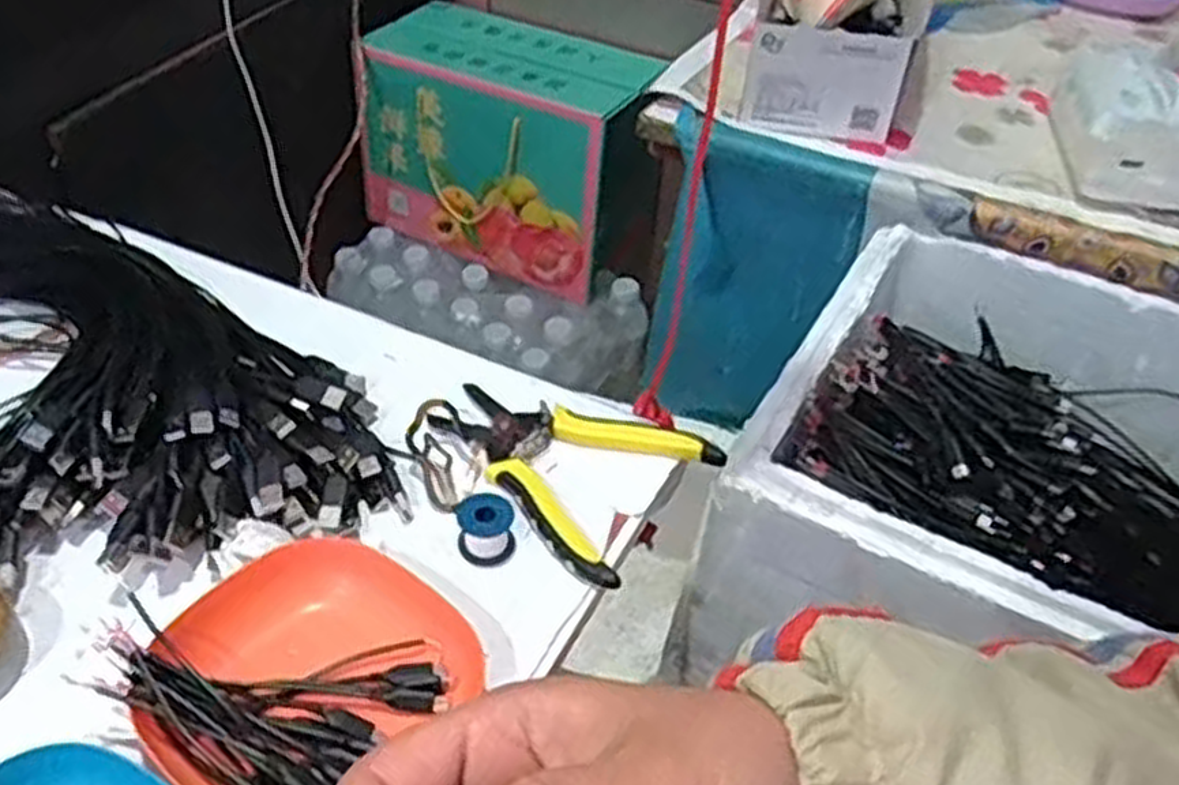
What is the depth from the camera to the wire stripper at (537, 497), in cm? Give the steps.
Edges: (419, 412), (620, 585)
Physical span across the view: about 15.3 cm
Span in the image = sqrt((620 - 419)^2 + (585 - 412)^2) = 265 px
Focal length: about 1020 px
Distance from the camera = focal length * physical span / span in the image = 1020 * 15.3 / 265 = 58.9 cm
